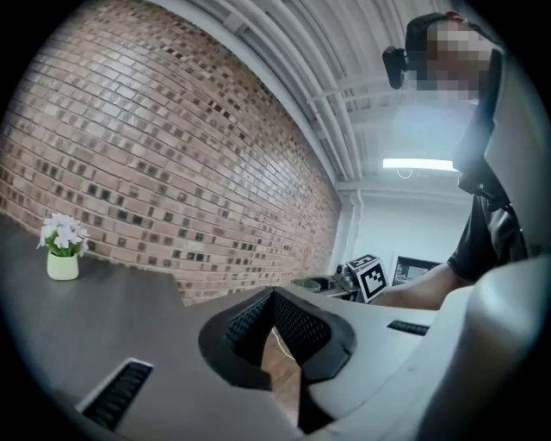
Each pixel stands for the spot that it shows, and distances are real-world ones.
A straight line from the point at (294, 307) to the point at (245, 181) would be 90.6 cm long.
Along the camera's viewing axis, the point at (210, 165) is 68.8 cm out.
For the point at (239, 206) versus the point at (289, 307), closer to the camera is the point at (289, 307).
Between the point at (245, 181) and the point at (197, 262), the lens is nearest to the point at (197, 262).
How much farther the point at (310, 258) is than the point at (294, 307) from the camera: 182.0 cm.
